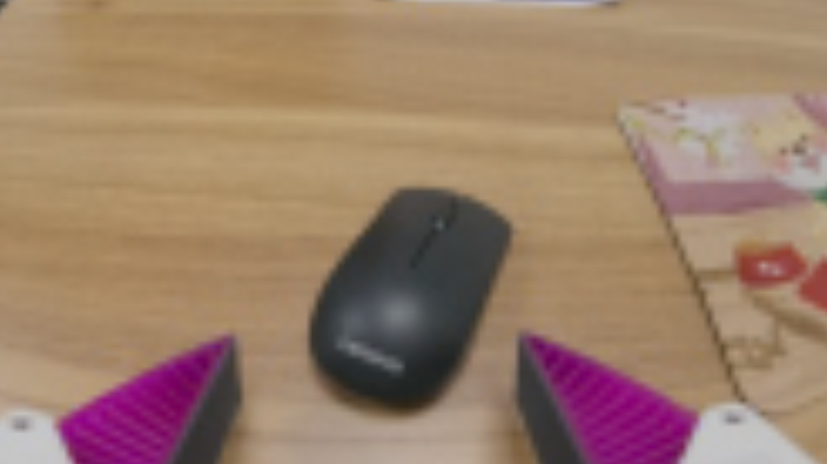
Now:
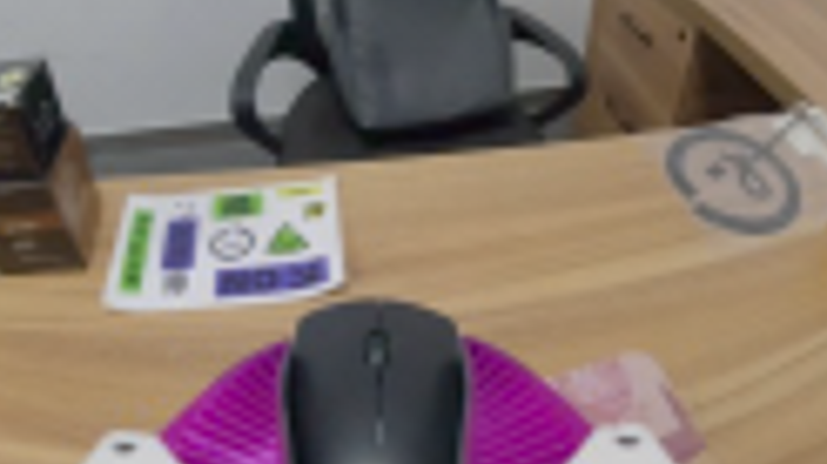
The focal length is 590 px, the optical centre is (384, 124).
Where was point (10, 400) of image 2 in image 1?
[255, 68]
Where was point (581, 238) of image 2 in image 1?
[795, 16]
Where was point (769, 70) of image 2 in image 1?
out of view
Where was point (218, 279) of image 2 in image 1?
out of view
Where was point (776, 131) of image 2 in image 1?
out of view
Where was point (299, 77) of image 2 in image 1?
out of view
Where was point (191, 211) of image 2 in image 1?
out of view
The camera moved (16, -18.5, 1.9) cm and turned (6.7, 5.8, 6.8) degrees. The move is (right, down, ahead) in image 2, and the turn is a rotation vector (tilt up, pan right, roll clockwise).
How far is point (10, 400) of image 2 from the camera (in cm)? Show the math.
In image 1: (255, 68)
Lens distortion: too large to triangulate
Depth ≈ 33.2 cm
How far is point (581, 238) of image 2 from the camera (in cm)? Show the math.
In image 1: (795, 16)
Lens distortion: too large to triangulate
Depth ≈ 47.3 cm
